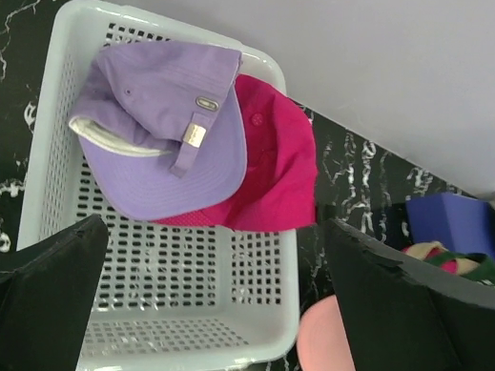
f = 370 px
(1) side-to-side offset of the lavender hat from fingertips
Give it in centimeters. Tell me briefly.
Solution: The lateral offset of the lavender hat from the gripper fingertips is 6.6 cm left.
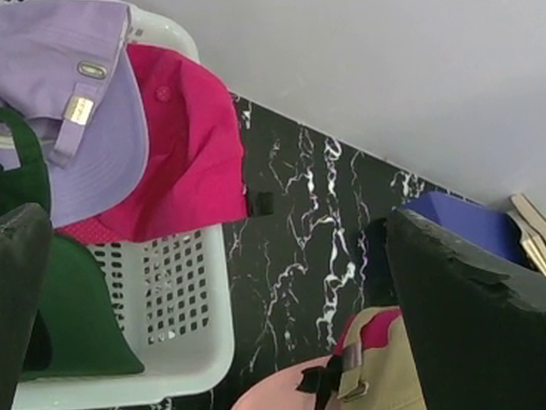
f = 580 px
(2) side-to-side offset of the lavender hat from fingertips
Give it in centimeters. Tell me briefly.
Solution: The lateral offset of the lavender hat from the gripper fingertips is 14.7 cm left.
